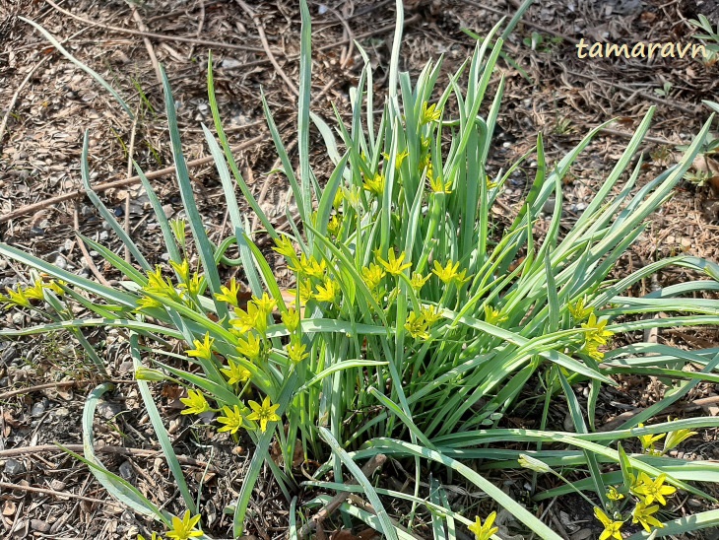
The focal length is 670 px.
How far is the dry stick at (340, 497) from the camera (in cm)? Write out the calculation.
Edges: (298, 539), (383, 454)
Physical size ≈ 8.5 cm
Size in pixels = √((383 − 298)² + (539 − 454)²) = 120 px
Distance = focal length × physical size / size in pixels = 670 × 8.5 / 120 = 47.5 cm
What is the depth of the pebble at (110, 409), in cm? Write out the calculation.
Edges: (97, 410), (121, 410)
Physical size ≈ 2.0 cm
Size in pixels = 121 − 97 = 24 px
Distance = focal length × physical size / size in pixels = 670 × 2.0 / 24 = 55.8 cm
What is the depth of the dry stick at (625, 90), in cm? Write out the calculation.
Edges: (571, 70), (697, 114)
Physical size ≈ 16.8 cm
Size in pixels = √((697 − 571)² + (114 − 70)²) = 133 px
Distance = focal length × physical size / size in pixels = 670 × 16.8 / 133 = 84.6 cm
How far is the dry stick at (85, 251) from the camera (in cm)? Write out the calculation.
Edges: (73, 204), (108, 286)
Physical size ≈ 8.8 cm
Size in pixels = √((108 − 73)² + (286 − 204)²) = 89 px
Distance = focal length × physical size / size in pixels = 670 × 8.8 / 89 = 66.2 cm
